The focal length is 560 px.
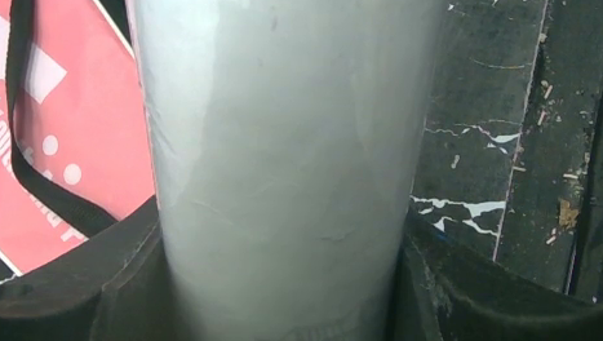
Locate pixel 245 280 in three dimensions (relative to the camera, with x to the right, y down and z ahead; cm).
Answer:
(-0.9, 1.7, 8.8)

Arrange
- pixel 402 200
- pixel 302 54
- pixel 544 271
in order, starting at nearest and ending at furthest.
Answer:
pixel 302 54
pixel 402 200
pixel 544 271

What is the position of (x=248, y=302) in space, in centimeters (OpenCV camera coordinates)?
(-0.8, 2.1, 9.0)

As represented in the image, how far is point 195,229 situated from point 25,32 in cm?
30.9

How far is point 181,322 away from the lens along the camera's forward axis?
0.340ft

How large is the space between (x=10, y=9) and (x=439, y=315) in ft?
1.16

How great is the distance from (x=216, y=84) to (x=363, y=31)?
0.066ft

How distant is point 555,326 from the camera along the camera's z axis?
45 mm

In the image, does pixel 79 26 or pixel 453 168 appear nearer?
pixel 453 168

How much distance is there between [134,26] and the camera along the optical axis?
7.9 cm

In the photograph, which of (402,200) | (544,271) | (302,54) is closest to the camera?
(302,54)

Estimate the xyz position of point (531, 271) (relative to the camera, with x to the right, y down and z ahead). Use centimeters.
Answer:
(10.9, 4.8, 27.1)

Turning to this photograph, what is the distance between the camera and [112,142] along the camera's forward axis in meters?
0.31

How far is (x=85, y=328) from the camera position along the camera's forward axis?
6.4cm

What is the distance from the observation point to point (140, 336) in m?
0.09

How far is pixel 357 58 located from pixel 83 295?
0.150ft

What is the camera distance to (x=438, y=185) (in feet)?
0.92

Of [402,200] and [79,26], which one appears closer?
[402,200]

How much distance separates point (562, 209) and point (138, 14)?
0.815 feet

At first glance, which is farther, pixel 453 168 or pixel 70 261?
pixel 453 168

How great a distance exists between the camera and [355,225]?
0.09m

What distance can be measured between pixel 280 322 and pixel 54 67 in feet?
0.95

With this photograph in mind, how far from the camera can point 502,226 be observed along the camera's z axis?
271 millimetres
